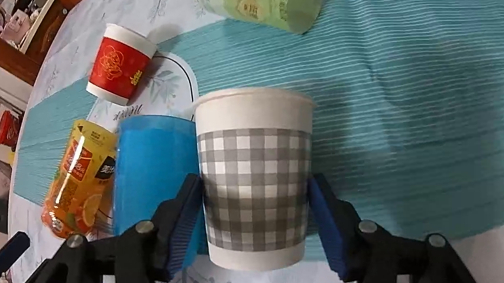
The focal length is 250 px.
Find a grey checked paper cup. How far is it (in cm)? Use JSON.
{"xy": [253, 132], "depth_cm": 10.4}
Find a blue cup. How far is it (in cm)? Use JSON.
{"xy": [156, 146], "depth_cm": 14.8}
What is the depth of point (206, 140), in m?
0.114
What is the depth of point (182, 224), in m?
0.087
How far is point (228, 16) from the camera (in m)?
0.216
